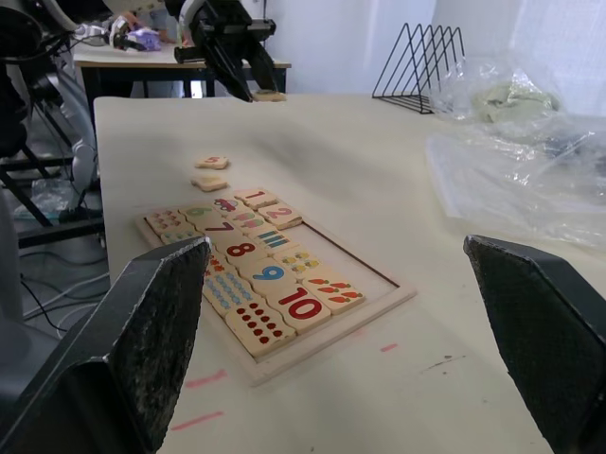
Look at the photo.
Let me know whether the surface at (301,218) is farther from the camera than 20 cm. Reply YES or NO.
YES.

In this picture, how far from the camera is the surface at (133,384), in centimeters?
The depth is 6.0 cm.

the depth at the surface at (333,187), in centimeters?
Roughly 40.1 cm.

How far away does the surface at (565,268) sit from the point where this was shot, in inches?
It's about 2.9 in away.

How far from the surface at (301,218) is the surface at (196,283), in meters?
Close to 0.235 m.

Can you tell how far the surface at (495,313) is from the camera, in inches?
Roughly 3.5 in.

